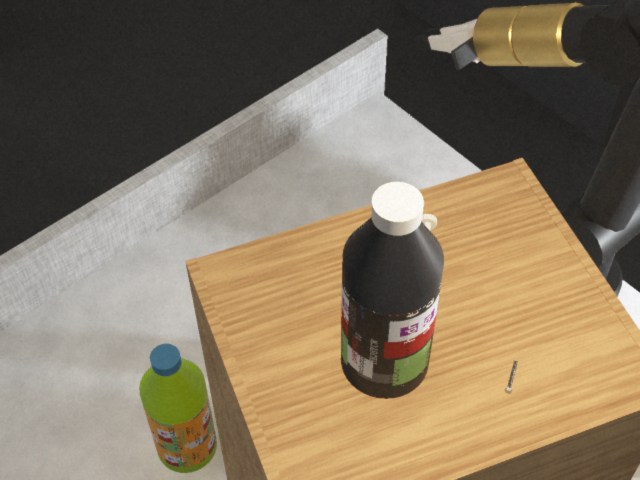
(1) How wide do my fingers need to spread to hold the bottle @ column 390, row 295?
[1] 6.1cm
[2] 12.0cm
Solution: 1
